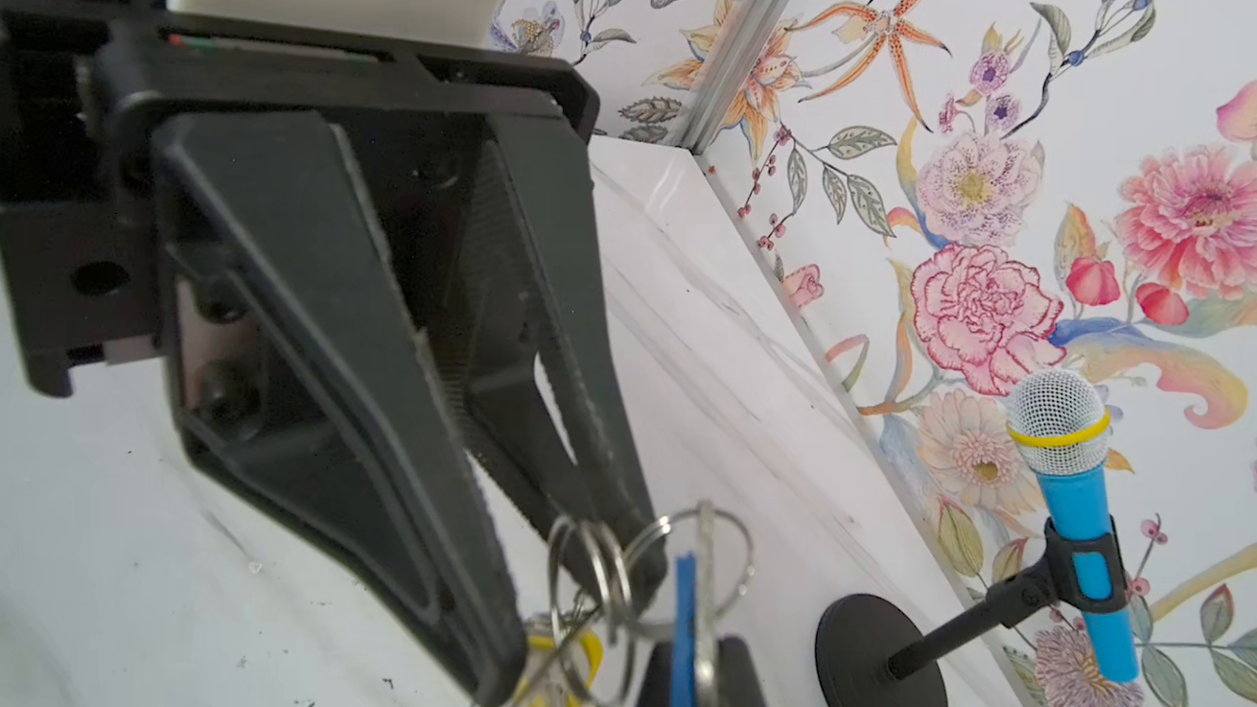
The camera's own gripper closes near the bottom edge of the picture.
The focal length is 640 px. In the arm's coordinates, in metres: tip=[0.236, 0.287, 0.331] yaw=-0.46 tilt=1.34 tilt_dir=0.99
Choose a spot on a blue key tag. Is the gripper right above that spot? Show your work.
Blue key tag: at (686, 658)
Where the gripper would land: below the picture
Error right in the picture ≈ -0.010 m
Error up in the picture ≈ -0.006 m (measured parallel to the ground, though from here the point appears above the landing spot)
Picture right, in the arm's axes = (cos(yaw), sin(yaw)) = (cos(-0.46), sin(-0.46)) = (0.896, -0.444)
Picture up, in the arm's axes = (-sin(yaw), cos(yaw)) = (0.444, 0.896)
Move = error right × picture right + error up × picture up = -0.010 × (0.896, -0.444) + (-0.006) × (0.444, 0.896) = (-0.012, -0.001) m
Target = tip + move = (0.236, 0.287) + (-0.012, -0.001) = (0.224, 0.286) m
Distance to move = √((-0.012)² + (-0.001)²) = 0.012 m
Lined up (within 0.02 m)? 0.012 < 0.02, so yes
